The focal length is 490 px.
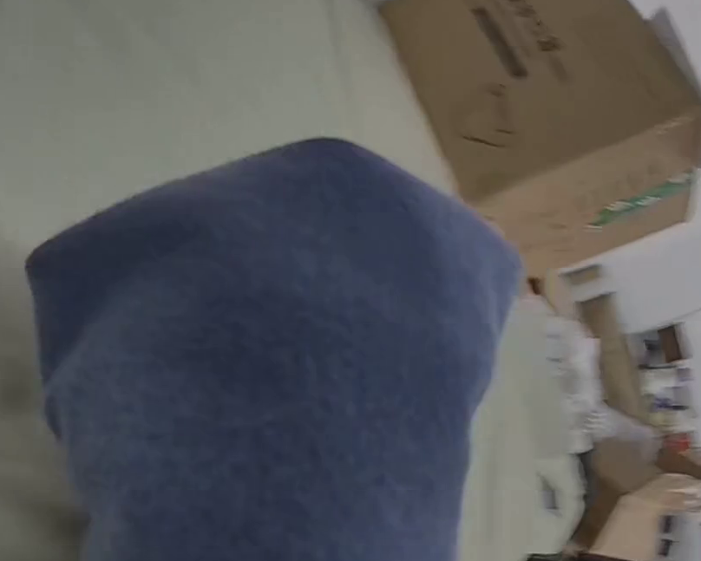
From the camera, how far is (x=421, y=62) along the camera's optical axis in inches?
39.75

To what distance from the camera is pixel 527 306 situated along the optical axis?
85.6 centimetres

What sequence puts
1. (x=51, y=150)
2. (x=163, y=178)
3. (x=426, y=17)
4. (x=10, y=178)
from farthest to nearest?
(x=426, y=17) > (x=163, y=178) > (x=51, y=150) > (x=10, y=178)

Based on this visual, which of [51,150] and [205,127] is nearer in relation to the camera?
[51,150]

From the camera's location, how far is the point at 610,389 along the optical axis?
5.408ft

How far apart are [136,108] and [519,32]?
90.2 cm

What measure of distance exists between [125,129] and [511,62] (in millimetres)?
875

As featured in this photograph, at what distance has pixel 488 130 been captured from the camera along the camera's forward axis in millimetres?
900

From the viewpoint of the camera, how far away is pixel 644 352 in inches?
97.81

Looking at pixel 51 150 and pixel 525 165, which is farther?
pixel 525 165

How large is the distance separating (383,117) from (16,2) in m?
0.53

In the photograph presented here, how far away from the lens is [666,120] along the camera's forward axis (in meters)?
0.72

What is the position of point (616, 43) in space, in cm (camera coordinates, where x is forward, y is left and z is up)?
(79.0, -51.1, 44.2)

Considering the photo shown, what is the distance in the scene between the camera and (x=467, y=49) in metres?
0.96

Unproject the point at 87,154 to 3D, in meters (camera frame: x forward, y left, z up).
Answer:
(0.202, 0.119, 0.061)

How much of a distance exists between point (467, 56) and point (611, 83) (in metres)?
0.30

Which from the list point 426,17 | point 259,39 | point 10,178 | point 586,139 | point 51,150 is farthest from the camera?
point 426,17

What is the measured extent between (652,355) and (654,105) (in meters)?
2.19

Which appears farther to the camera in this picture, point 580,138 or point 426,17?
point 426,17

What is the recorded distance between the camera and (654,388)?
218.9 cm

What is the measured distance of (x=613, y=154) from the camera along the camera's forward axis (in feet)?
2.60

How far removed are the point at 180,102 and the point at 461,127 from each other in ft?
2.46

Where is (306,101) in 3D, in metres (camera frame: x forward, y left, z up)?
(0.450, 0.037, 0.171)
